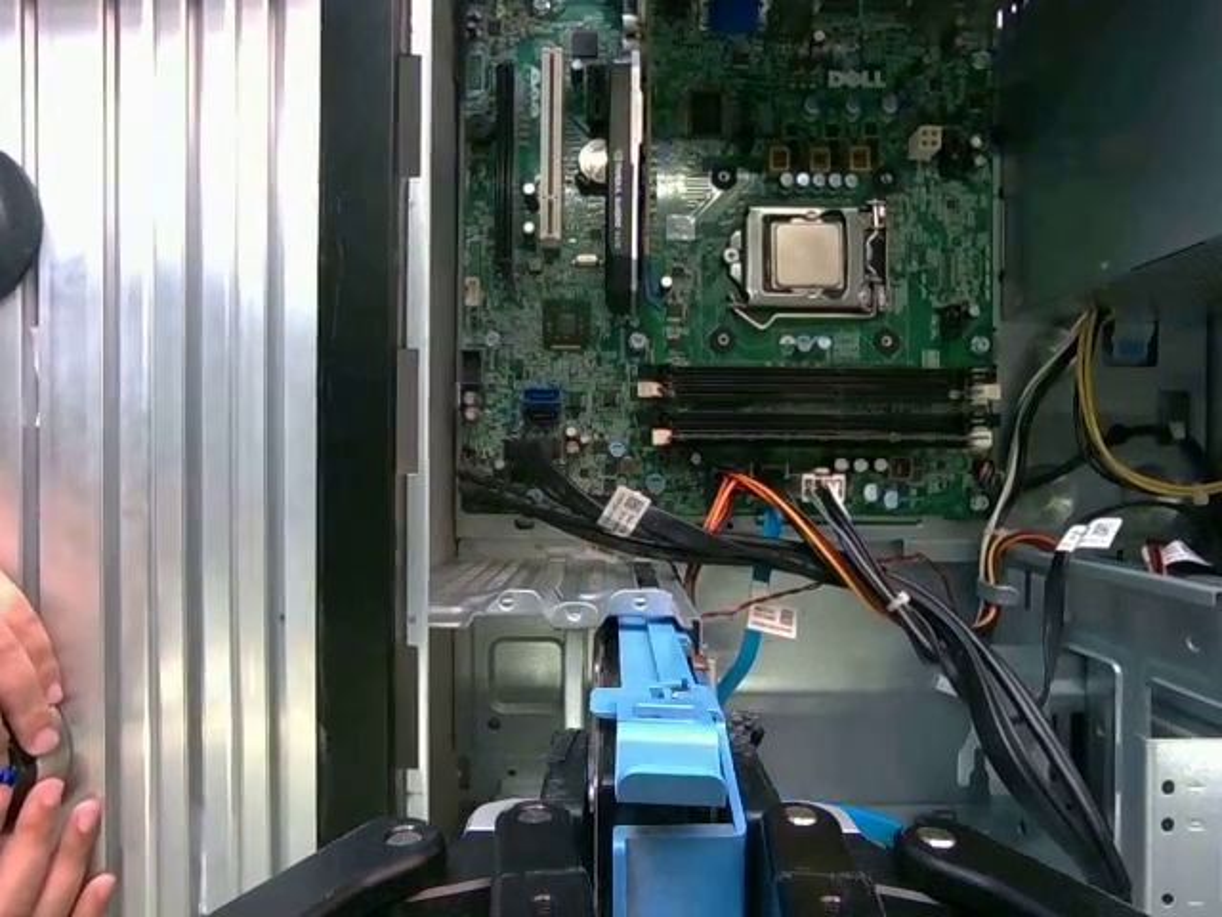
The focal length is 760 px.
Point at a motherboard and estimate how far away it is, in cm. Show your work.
Pixel: (732, 199)
Edge pixels: (463, 259), (993, 259)
Apparent size = 993 - 463 = 530 px
Actual size ≈ 24.3 cm
Distance from the camera = focal length × actual size / apparent size = 760 × 24.3 / 530 = 34.8 cm
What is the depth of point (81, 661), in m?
0.36
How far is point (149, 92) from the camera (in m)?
0.36
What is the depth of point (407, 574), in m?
0.19
